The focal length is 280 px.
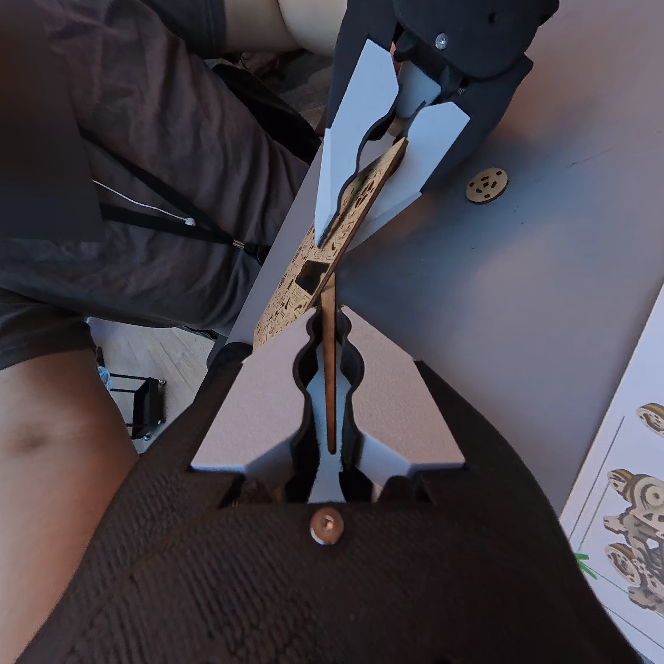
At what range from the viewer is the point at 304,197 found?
337 millimetres

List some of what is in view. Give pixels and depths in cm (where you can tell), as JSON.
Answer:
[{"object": "white instruction sheet", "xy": [628, 503], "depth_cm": 11.7}, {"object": "thin wooden strip", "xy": [329, 377], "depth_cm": 14.0}, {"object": "plate", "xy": [344, 201]}, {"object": "round wooden disc", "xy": [487, 186], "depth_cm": 19.3}]

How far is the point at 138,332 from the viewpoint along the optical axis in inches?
105.52

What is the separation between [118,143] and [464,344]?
1.261 ft

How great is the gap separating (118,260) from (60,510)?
246 mm

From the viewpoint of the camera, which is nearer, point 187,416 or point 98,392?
point 187,416

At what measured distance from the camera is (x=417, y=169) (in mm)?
156

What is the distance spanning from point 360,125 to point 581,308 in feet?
0.494

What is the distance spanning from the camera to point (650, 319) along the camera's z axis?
0.125m

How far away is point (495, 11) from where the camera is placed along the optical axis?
12.6 cm

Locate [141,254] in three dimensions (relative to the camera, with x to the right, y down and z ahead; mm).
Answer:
(-224, -92, 328)

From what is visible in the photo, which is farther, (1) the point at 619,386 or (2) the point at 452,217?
(2) the point at 452,217

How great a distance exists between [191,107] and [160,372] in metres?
2.286

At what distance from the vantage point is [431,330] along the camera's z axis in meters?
0.193

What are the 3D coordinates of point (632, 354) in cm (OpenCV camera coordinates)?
(13.9, 1.0, 12.8)

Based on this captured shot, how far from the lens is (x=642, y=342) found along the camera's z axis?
0.124 m

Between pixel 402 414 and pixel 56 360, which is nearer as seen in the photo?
pixel 402 414

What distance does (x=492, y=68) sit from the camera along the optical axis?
134 millimetres
